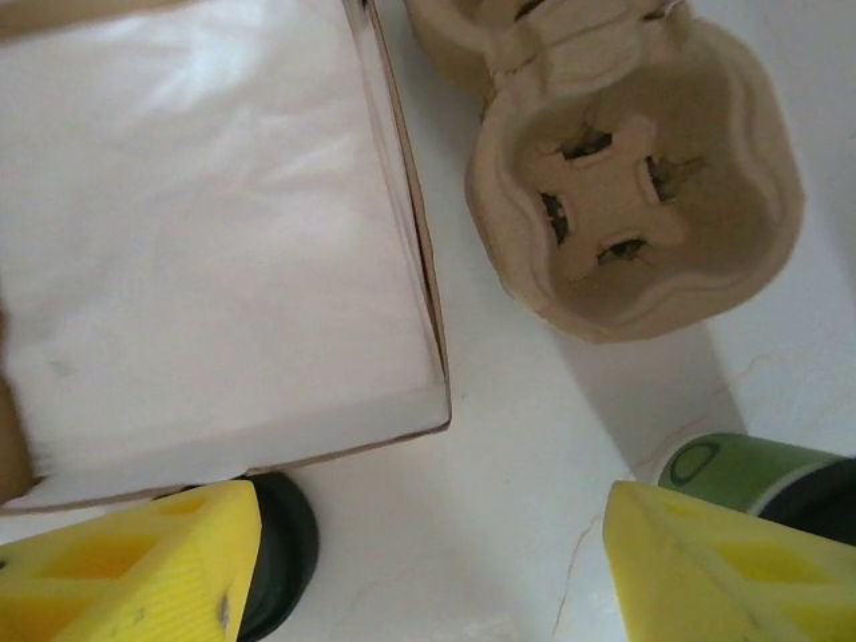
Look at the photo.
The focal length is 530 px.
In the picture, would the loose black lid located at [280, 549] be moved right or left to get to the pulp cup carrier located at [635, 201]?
Right
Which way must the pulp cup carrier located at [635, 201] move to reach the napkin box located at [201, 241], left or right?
Left
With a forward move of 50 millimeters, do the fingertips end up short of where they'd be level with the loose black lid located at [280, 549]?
Yep
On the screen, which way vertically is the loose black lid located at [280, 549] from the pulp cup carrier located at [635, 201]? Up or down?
Down
